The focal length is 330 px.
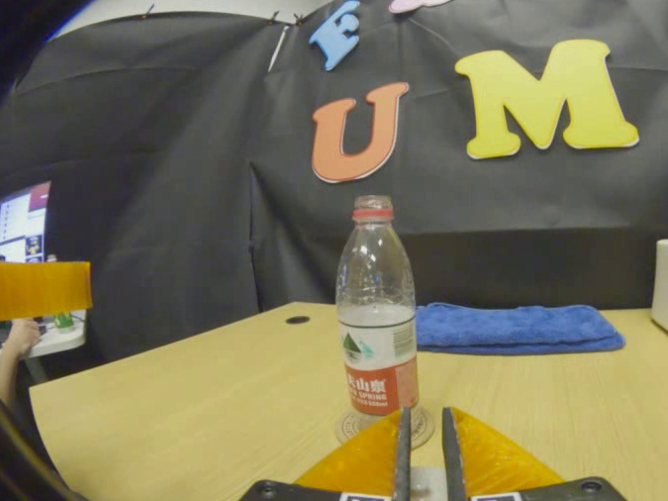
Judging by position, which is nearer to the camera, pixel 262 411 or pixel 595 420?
pixel 595 420

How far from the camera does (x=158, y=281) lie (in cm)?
97.0

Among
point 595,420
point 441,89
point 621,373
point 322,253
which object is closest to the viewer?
point 595,420

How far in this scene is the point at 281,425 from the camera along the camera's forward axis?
0.303m

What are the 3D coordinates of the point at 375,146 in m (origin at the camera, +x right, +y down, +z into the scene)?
(0.098, -0.321, 0.838)

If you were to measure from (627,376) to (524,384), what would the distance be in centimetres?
13.4

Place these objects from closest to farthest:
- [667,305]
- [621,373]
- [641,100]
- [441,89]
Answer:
[621,373]
[667,305]
[641,100]
[441,89]

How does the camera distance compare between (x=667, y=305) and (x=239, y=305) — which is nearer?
(x=667, y=305)

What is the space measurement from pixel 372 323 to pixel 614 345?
0.371 meters

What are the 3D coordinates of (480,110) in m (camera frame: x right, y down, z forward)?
(0.300, -0.372, 0.624)

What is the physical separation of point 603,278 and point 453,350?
36.3 cm

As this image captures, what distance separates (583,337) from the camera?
360 millimetres

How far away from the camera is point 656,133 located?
346 mm

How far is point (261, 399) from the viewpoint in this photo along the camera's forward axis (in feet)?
1.228

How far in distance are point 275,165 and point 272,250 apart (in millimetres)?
330

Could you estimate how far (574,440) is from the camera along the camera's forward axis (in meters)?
0.171

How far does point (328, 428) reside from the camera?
0.288 m

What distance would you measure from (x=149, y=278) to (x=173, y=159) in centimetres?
44.2

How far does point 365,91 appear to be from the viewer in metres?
0.848

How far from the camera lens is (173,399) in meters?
0.387

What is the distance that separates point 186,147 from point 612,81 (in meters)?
1.202

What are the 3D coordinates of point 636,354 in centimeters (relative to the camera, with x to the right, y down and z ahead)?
(39.7, 14.8, 27.4)

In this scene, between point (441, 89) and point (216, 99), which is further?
point (216, 99)
